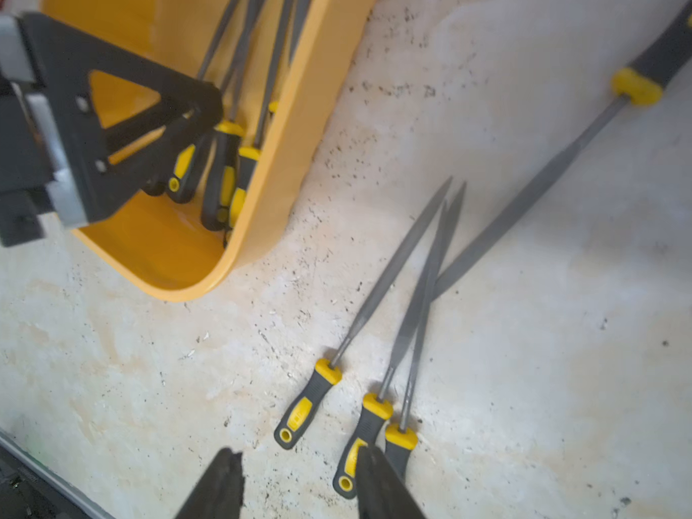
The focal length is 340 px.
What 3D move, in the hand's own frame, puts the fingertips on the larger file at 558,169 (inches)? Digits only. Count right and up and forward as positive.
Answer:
4.3, 2.1, 3.3
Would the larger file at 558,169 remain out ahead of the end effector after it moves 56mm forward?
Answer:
yes
